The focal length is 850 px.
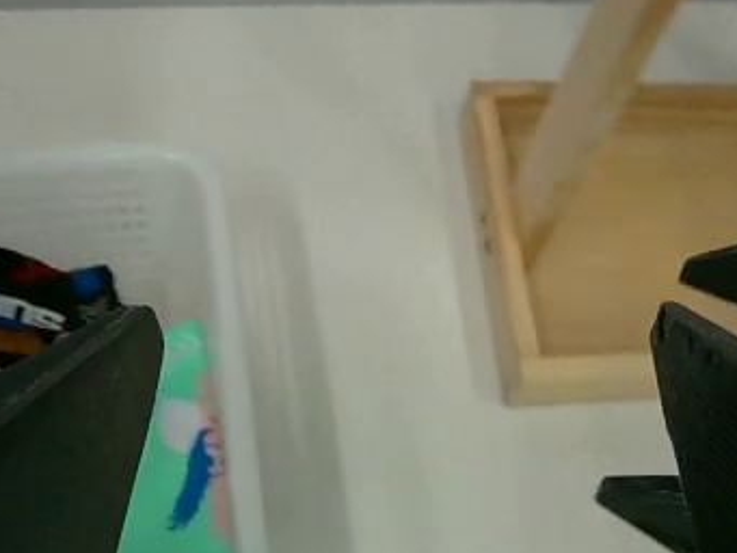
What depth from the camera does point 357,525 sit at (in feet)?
1.71

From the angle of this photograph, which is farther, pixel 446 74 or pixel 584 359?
pixel 446 74

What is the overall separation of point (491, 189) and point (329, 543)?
0.25 meters

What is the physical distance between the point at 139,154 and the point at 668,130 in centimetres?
42.0

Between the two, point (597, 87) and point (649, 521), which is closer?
point (649, 521)

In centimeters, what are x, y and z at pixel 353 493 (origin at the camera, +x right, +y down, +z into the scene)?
(-0.9, 13.3, 53.0)

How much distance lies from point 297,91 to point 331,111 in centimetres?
3.3

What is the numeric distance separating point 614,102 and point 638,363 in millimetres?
182

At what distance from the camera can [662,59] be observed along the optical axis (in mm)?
723

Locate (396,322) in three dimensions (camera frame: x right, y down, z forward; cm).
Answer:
(2.0, 3.1, 58.5)

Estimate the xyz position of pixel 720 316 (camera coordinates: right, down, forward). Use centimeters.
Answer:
(25.4, 2.9, 60.4)

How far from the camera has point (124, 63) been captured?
665mm

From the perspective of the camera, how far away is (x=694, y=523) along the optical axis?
0.421 ft

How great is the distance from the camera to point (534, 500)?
538 millimetres

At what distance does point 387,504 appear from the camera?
0.53 m

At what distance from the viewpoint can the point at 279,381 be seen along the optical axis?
0.56 meters

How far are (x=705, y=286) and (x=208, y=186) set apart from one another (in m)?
0.30

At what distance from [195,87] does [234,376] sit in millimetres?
300

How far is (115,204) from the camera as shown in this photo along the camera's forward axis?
52.8 centimetres

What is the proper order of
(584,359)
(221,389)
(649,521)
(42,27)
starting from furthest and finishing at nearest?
(42,27) > (584,359) > (221,389) > (649,521)

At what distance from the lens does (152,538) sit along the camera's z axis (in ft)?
1.41

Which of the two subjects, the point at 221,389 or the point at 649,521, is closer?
the point at 649,521

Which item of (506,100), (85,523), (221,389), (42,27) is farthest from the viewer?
(42,27)
